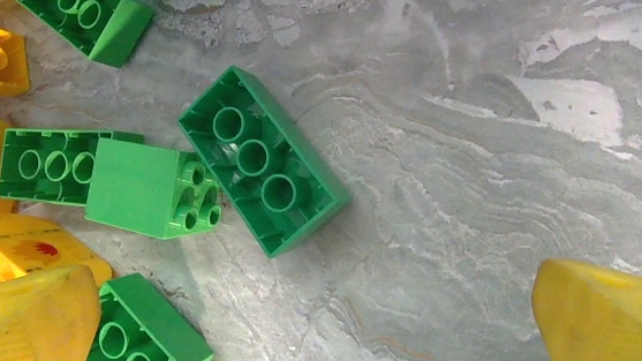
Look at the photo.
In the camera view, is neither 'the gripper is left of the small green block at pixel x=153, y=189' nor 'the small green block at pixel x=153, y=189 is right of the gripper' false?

no

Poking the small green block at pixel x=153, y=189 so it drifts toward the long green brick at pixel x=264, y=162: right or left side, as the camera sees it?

left

